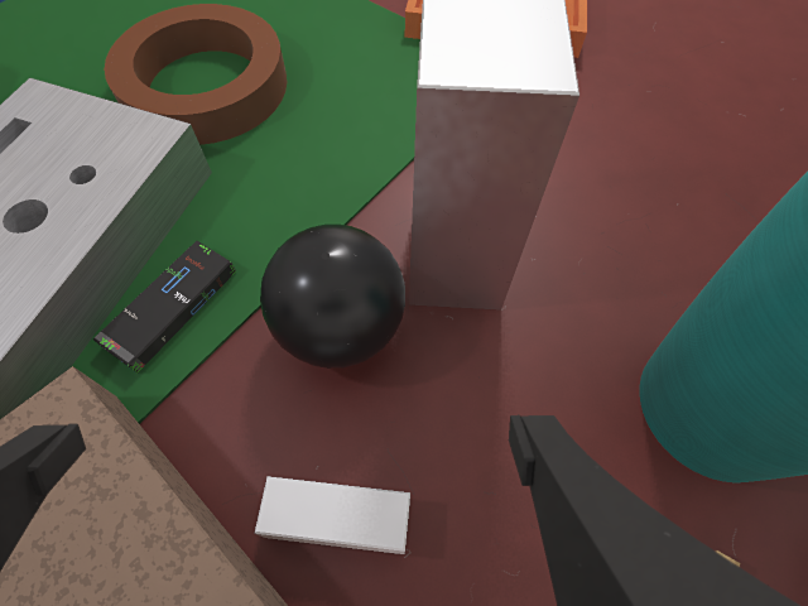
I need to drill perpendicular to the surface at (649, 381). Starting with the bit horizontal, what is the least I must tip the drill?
6°.
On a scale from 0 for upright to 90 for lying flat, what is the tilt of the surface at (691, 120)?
90°.
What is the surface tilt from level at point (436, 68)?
0°.
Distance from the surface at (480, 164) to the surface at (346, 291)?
72 millimeters.
